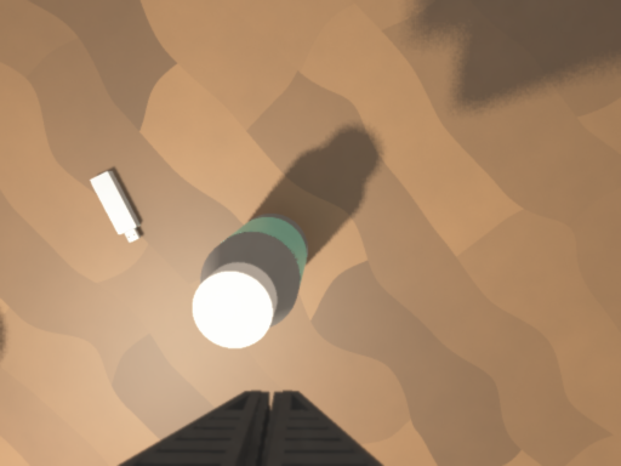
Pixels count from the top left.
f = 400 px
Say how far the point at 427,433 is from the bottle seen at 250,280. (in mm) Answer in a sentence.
The point at 427,433 and the bottle seen at 250,280 sit about 193 mm from each other.
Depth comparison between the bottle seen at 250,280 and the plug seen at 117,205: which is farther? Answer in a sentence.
Comparing how far the bottle seen at 250,280 and the plug seen at 117,205 are from the camera, the farther is the plug.
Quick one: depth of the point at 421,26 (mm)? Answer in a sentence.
From the look of it, the point at 421,26 is 219 mm from the camera.
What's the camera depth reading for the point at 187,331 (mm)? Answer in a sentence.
Measured from the camera, the point at 187,331 is 261 mm away.
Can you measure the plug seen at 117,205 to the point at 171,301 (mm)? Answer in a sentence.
Measured in 3D, the distance from the plug seen at 117,205 to the point at 171,301 is 68 mm.
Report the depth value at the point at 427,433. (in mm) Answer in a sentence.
In this image, the depth of the point at 427,433 is roughly 265 mm.
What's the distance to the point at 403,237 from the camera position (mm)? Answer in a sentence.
From the viewpoint of this photo, the point at 403,237 is 241 mm away.
